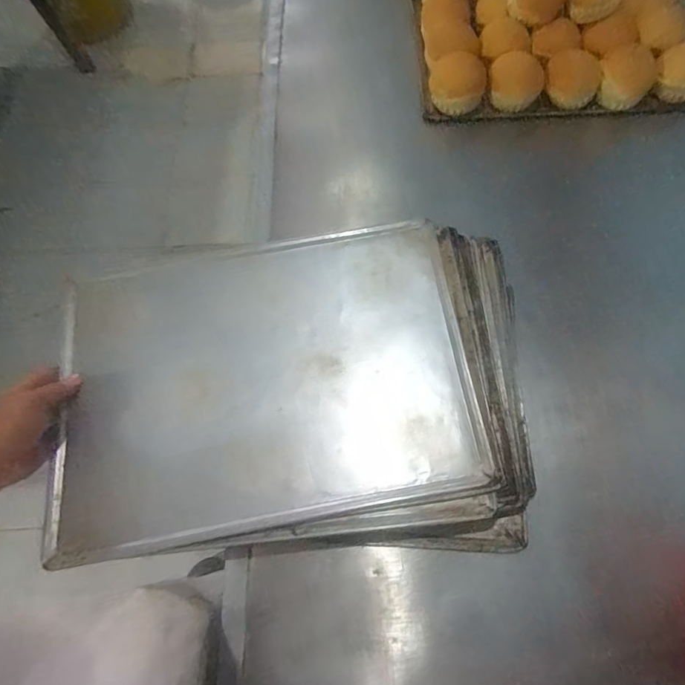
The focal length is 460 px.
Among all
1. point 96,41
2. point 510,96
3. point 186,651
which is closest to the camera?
point 186,651

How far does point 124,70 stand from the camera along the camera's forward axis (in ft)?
7.612

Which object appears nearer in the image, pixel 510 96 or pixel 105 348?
pixel 105 348

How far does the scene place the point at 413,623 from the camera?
46.8cm

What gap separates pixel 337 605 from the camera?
0.487 m

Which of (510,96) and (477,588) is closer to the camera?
(477,588)

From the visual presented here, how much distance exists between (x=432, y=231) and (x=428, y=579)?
40.2cm

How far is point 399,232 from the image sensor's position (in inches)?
22.61

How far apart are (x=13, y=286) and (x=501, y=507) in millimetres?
1765

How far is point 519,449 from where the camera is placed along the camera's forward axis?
1.634ft

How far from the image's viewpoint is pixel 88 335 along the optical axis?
585 millimetres

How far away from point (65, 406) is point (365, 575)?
14.59 inches

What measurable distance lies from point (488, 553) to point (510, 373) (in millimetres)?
201

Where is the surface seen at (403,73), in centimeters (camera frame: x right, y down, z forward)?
(10.7, -45.5, 77.2)

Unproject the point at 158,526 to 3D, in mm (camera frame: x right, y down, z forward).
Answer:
(-180, 184, 487)

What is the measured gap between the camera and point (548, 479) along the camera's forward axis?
50.2 cm

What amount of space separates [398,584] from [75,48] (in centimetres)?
257.7

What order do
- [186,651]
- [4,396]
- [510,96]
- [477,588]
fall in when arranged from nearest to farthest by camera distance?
[186,651] → [477,588] → [4,396] → [510,96]

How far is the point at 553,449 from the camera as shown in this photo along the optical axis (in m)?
0.517

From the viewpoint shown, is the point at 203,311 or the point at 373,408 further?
the point at 203,311

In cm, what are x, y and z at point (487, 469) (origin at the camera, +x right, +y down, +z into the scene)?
(15.1, 13.2, 46.3)

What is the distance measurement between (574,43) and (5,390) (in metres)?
0.906

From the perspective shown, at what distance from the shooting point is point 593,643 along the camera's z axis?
42.6 cm
